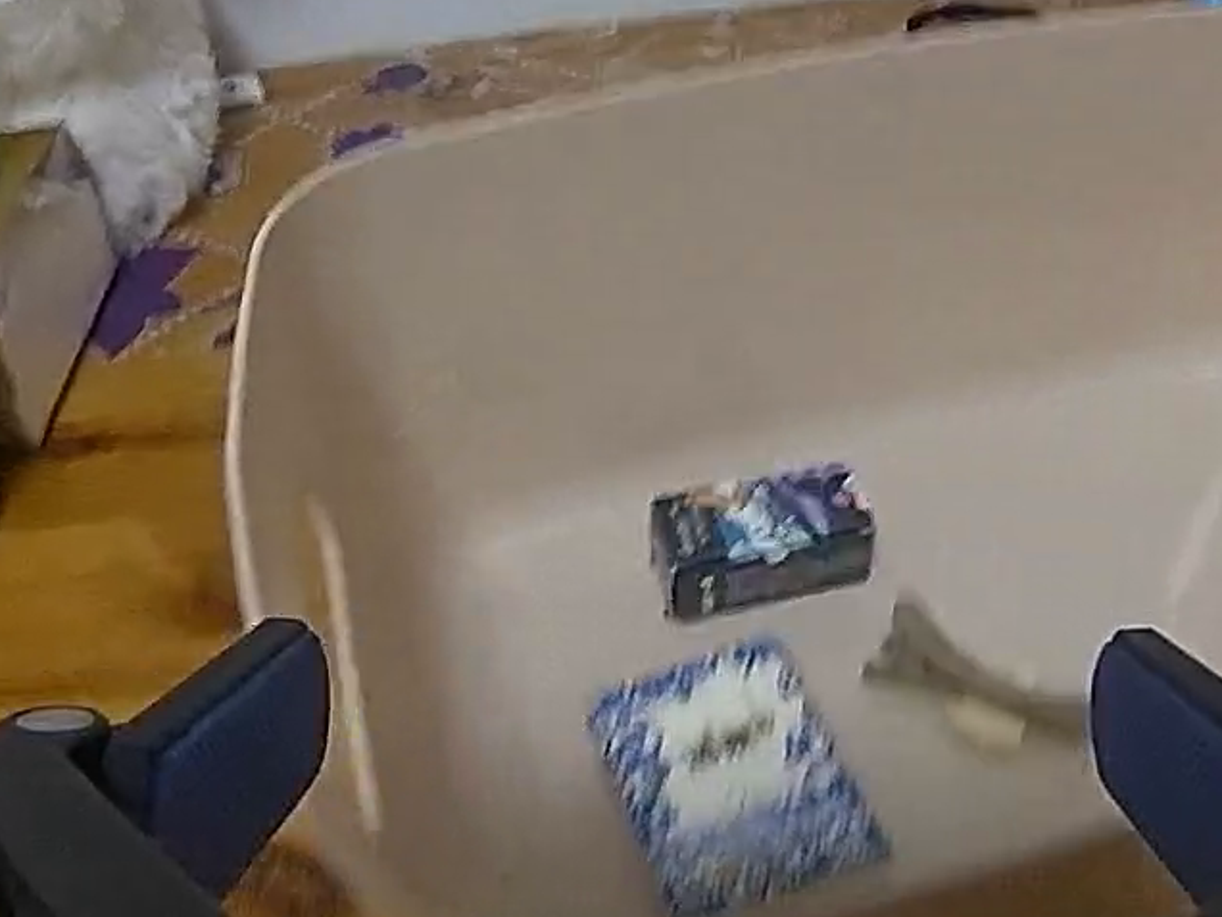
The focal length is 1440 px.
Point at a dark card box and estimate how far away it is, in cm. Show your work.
Location: (767, 541)
Edge pixels: (652, 563), (872, 519)
Apparent size = sqrt((872 - 652)^2 + (563 - 519)^2) = 224 px
Physical size: about 5.4 cm
Distance = focal length * physical size / apparent size = 1440 * 5.4 / 224 = 34.7 cm
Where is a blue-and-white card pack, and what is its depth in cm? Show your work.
Location: (740, 775)
Edge pixels: (629, 825), (835, 740)
Apparent size = sqrt((835 - 629)^2 + (825 - 740)^2) = 223 px
Physical size: about 4.6 cm
Distance = focal length * physical size / apparent size = 1440 * 4.6 / 223 = 29.7 cm
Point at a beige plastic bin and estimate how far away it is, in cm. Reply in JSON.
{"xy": [406, 279], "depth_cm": 32.0}
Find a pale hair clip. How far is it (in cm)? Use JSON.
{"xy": [955, 685], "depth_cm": 32.3}
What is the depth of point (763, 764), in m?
0.285
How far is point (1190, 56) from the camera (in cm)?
35.8
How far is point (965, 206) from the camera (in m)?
0.364
